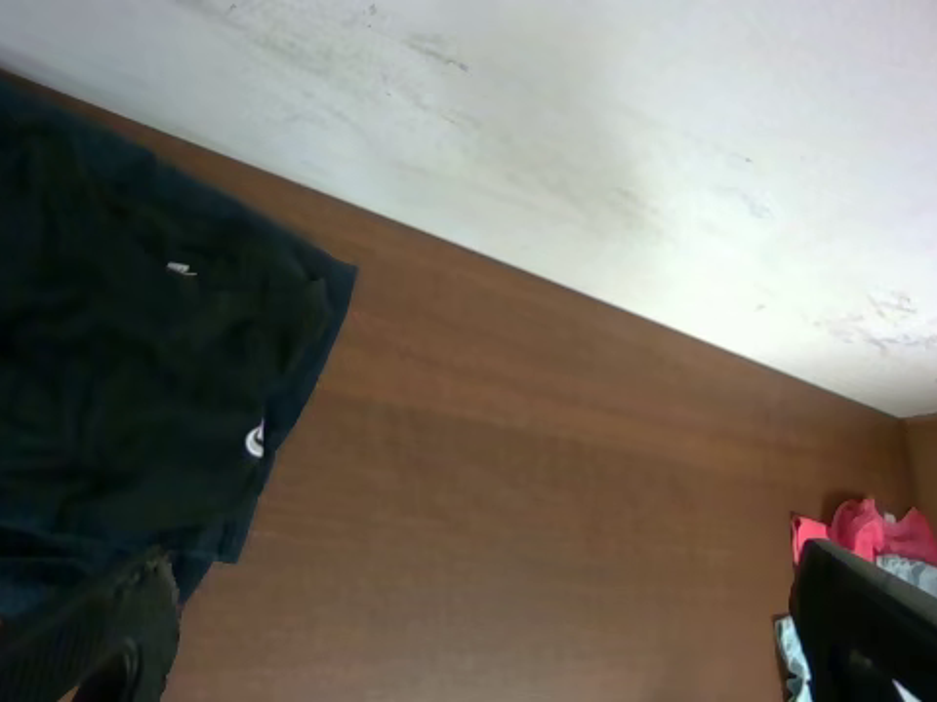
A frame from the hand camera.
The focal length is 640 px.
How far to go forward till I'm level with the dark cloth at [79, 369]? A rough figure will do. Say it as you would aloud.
one hundred ninety-nine millimetres
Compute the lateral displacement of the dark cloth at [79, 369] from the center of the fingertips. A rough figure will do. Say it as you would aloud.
left one hundred ninety-nine millimetres
